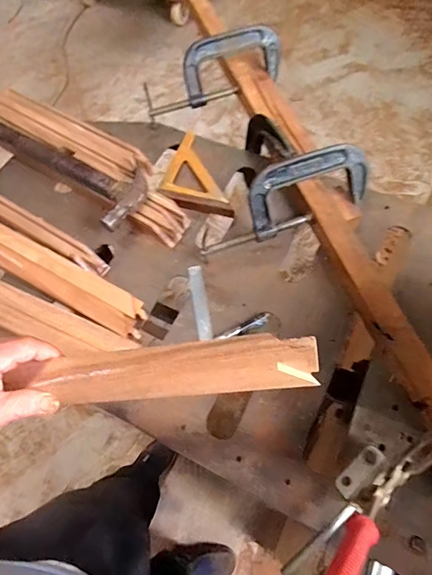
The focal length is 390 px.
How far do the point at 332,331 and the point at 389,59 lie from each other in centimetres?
206.0

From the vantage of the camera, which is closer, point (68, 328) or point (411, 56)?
point (68, 328)

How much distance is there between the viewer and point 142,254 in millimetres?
637

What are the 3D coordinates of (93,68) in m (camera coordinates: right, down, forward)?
(-0.660, -1.177, 2.104)

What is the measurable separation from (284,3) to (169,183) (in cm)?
236.5

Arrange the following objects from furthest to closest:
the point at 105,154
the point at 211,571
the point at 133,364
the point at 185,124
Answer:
the point at 185,124
the point at 211,571
the point at 105,154
the point at 133,364

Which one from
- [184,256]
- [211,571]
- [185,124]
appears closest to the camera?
[184,256]

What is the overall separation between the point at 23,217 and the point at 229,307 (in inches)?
14.70

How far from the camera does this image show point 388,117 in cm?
187.3

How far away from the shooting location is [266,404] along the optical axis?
1.699 ft

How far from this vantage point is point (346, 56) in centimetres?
206.6

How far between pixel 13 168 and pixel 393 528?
80.4 centimetres

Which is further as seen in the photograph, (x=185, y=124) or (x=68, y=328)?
(x=185, y=124)

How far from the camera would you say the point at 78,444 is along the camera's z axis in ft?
4.26

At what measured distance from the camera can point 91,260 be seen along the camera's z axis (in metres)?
0.60

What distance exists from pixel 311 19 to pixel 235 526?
2.53 m

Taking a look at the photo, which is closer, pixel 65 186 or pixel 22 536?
pixel 22 536

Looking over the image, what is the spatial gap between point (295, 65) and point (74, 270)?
6.384 ft

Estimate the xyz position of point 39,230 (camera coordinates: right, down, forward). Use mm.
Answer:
(-282, -91, 625)

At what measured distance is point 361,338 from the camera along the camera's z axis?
54.5cm

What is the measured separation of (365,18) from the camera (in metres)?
2.18

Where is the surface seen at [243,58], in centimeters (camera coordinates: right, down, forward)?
(5.3, -43.2, 73.8)

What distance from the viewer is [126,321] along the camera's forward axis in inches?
21.51
